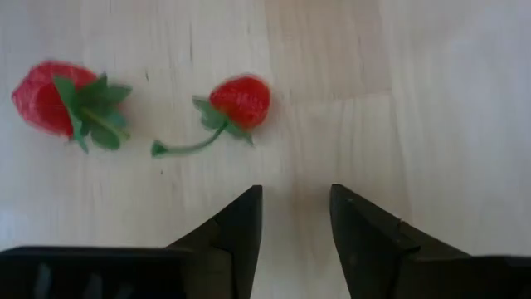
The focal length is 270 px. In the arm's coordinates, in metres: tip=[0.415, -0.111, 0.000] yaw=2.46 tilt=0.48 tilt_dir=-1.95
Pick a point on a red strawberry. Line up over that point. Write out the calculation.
Red strawberry: at (37, 100)
Going straight down, the gripper lands at: (292, 199)
Offset right in the image ≈ -0.096 m
Offset up in the image ≈ 0.038 m
Image right, in the arm's axes = (cos(yaw), sin(yaw)) = (cos(2.46), sin(2.46)) = (-0.777, 0.630)
Image up, in the arm's axes = (-sin(yaw), cos(yaw)) = (-0.630, -0.777)
Move = offset right × image right + offset up × image up = -0.096 × (-0.777, 0.630) + 0.038 × (-0.630, -0.777) = (0.051, -0.090) m
Goal = tip + move = (0.415, -0.111) + (0.051, -0.090) = (0.466, -0.201) m
Distance to move = √(0.051² + (-0.090)²) = 0.103 m
Lined up already (within 0.02 m)? 0.103 ≥ 0.02, so no
